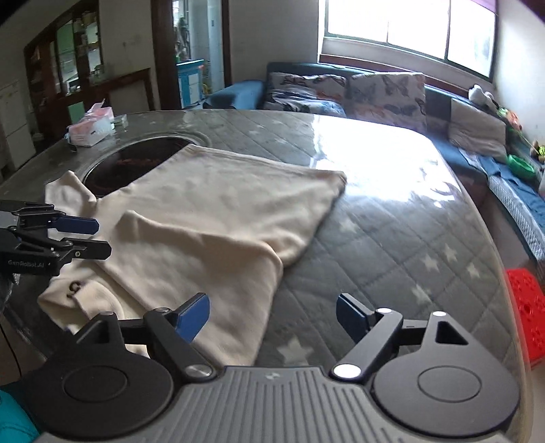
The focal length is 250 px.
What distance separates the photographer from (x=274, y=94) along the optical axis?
1.67m

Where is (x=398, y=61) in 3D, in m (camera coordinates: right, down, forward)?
(1.277, -1.781, 1.888)

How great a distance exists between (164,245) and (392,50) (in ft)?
9.18

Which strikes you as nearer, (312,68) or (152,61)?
(312,68)

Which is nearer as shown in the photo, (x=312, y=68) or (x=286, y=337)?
(x=286, y=337)

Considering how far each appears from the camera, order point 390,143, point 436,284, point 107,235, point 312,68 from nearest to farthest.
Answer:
1. point 436,284
2. point 107,235
3. point 390,143
4. point 312,68

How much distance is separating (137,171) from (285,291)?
34.5cm

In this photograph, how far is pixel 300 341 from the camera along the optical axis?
0.573 feet

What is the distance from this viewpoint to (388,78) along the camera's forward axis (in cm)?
147.7

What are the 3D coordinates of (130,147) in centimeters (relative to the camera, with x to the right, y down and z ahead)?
(-31.9, -20.2, 48.1)

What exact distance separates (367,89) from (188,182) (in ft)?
5.94

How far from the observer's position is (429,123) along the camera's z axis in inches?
63.93

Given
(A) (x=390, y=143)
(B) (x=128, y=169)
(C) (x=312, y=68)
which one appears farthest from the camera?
(C) (x=312, y=68)

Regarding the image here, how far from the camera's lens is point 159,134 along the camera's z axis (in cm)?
52.5

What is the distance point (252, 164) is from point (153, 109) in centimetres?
257.1

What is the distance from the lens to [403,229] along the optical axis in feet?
0.88

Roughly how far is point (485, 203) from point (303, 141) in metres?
1.55

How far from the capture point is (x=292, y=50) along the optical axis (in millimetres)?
1683

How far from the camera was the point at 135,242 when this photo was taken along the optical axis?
244 mm

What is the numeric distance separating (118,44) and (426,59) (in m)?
3.23

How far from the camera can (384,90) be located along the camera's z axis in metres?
1.53

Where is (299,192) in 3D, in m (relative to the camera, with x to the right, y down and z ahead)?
(0.034, -0.057, 0.319)

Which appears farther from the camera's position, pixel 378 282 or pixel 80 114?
pixel 80 114
